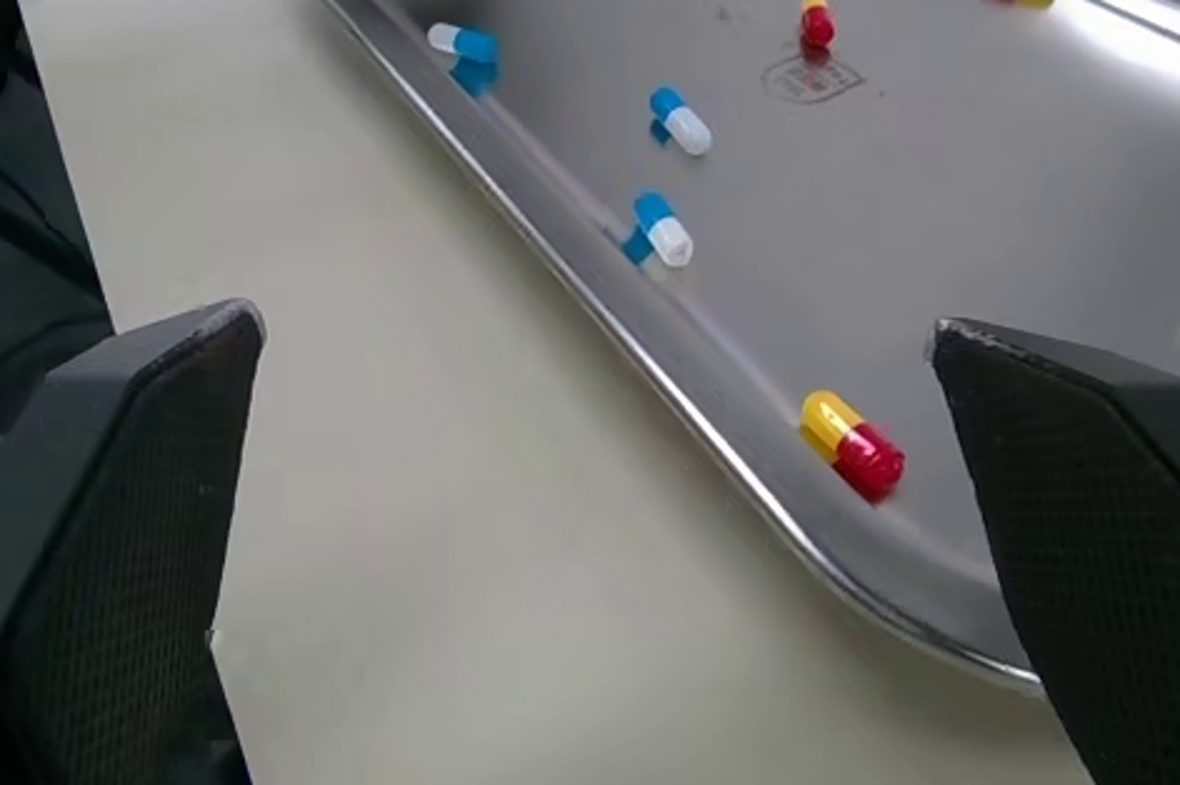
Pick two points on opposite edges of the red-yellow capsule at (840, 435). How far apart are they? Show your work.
True span ≈ 2.0 cm
Edge pixels: (805, 400), (893, 488)
Span in pixels = √((893 − 805)² + (488 − 400)²) = 124 px
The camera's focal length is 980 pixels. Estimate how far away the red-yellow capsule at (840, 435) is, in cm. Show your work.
Depth = focal length × true span / span in pixels = 980 × 2.0 / 124 = 15.8 cm
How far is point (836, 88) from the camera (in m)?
0.248
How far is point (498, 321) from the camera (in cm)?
20.1
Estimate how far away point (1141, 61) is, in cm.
24.4
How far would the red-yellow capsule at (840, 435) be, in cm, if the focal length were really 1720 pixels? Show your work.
Depth = focal length × true span / span in pixels = 1720 × 2.0 / 124 = 27.7 cm
